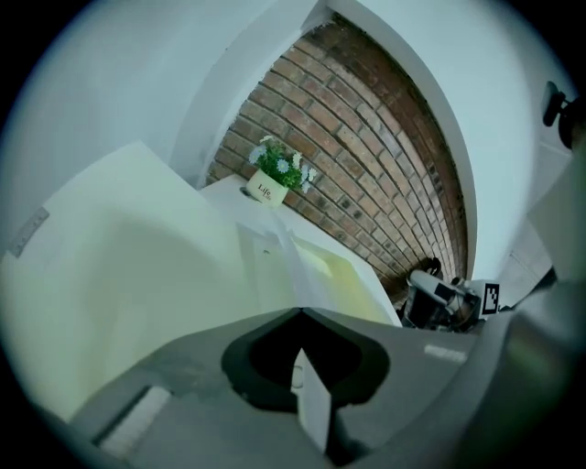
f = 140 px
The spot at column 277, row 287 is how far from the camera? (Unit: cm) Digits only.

21.9

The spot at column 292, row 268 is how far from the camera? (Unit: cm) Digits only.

28.0

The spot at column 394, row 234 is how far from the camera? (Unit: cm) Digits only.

62.9

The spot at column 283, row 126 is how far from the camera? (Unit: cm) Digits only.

37.1

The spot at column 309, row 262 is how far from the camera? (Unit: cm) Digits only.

33.6

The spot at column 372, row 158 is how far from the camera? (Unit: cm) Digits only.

43.2

